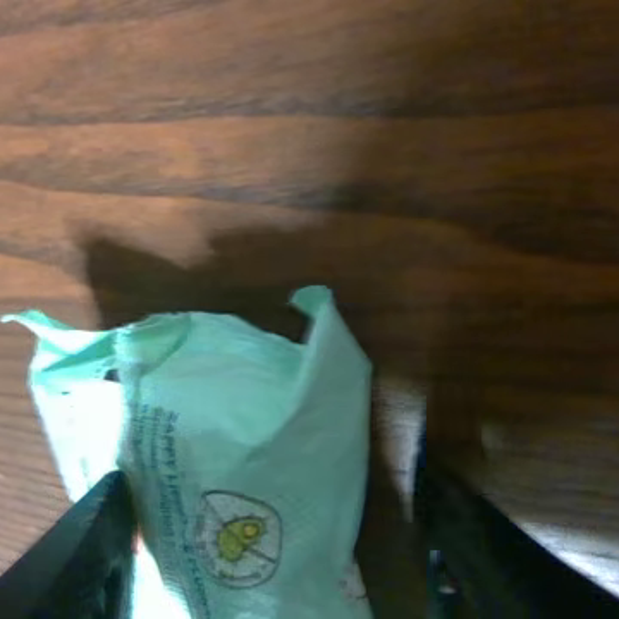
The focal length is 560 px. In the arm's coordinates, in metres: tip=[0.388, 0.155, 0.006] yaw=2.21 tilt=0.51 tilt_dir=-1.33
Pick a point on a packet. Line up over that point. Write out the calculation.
Packet: pixel (227, 447)
Going straight down, the gripper lands at: (255, 511)
Gap right in the image ≈ 0.003 m
Gap up in the image ≈ 0.019 m
Image right, in the arm's axes = (cos(yaw), sin(yaw)) = (cos(2.21), sin(2.21)) = (-0.597, 0.803)
Image up, in the arm's axes = (-sin(yaw), cos(yaw)) = (-0.803, -0.597)
Move = gap right * image right + gap up * image up = 0.003 * (-0.597, 0.803) + 0.019 * (-0.803, -0.597) = (-0.017, -0.009) m
Target = tip + move = (0.388, 0.155) + (-0.017, -0.009) = (0.371, 0.146) m
Length of the move = sqrt((-0.017)^2 + (-0.009)^2) = 0.019 m
Lined up before moving (within 0.02 m)? 0.019 < 0.02, so yes
